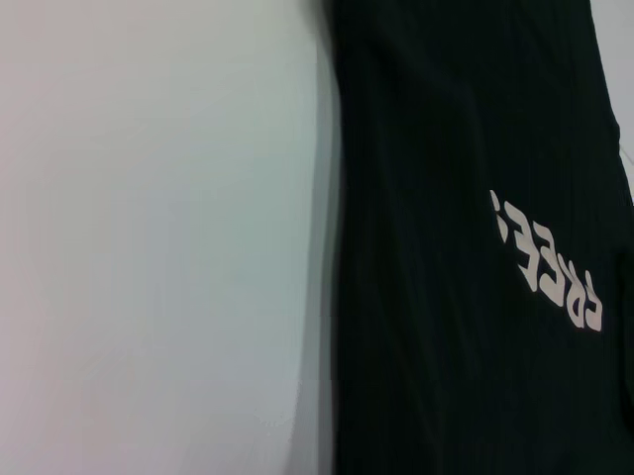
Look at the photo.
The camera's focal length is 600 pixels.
- dist the surface at (420, 231) to the surface at (145, 379): 14.8 cm
- the surface at (145, 379) camera range: 15.0 cm
- depth reading for the surface at (482, 331): 28.9 cm
- range the surface at (295, 125) to the surface at (342, 144): 2.9 cm
